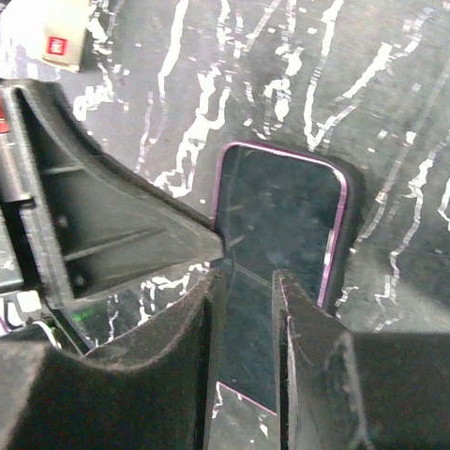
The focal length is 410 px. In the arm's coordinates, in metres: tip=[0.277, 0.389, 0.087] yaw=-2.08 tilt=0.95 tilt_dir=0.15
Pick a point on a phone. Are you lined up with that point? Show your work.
Phone: pixel (291, 192)
Where the gripper would land if lowered vertically: (327, 250)
Offset right in the picture ≈ -0.019 m
Offset up in the picture ≈ 0.026 m
Picture right, in the arm's axes = (cos(yaw), sin(yaw)) = (cos(-2.08), sin(-2.08)) = (-0.487, -0.873)
Picture up, in the arm's axes = (-sin(yaw), cos(yaw)) = (0.873, -0.487)
Move = offset right × picture right + offset up × picture up = -0.019 × (-0.487, -0.873) + 0.026 × (0.873, -0.487) = (0.032, 0.004) m
New position = tip + move = (0.277, 0.389) + (0.032, 0.004) = (0.309, 0.393) m
Length of the move = √(0.032² + 0.004²) = 0.032 m
Lined up (within 0.02 m)? 0.032 ≥ 0.02, so no
